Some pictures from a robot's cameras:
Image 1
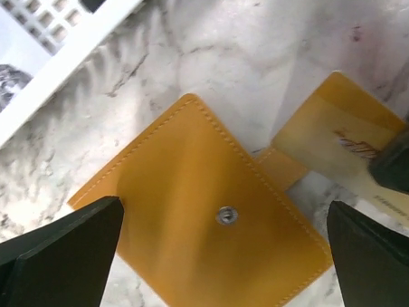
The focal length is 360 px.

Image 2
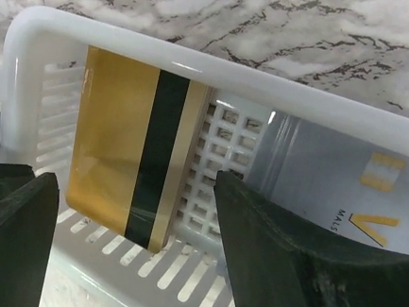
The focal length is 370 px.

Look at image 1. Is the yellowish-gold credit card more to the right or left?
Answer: right
